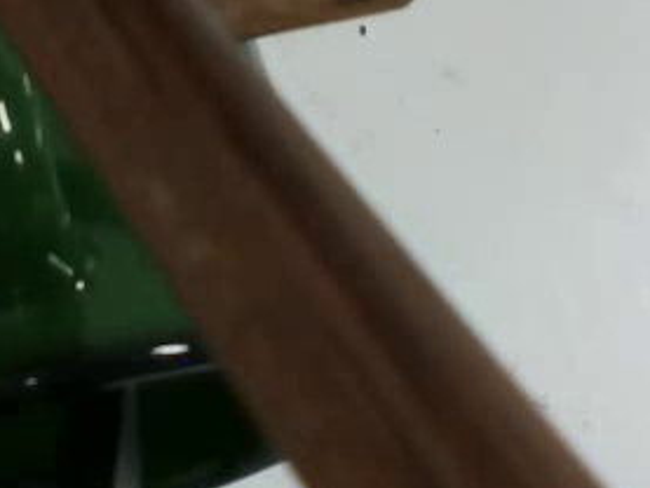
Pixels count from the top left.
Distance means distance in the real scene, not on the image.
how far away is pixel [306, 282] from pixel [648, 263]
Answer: 0.394 meters.
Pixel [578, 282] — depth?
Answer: 0.418 meters.
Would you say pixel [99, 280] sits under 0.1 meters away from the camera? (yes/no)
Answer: No.
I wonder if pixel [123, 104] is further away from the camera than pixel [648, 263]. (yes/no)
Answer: No.
